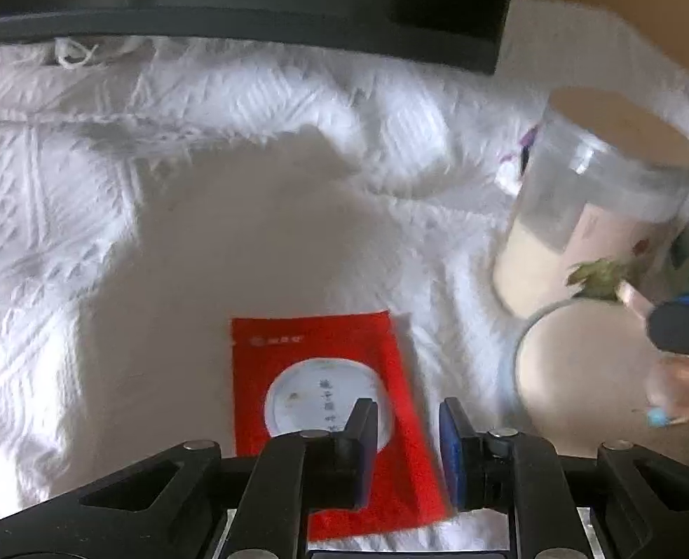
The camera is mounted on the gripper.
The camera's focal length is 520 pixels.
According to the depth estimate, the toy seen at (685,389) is 159mm from the camera.
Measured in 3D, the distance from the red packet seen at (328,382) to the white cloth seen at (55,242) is 129mm.
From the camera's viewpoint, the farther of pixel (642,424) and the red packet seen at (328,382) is the red packet seen at (328,382).
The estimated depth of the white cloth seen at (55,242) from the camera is 196mm.
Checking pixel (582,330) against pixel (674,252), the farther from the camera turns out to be pixel (674,252).
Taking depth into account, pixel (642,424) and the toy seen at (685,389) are 23mm apart.
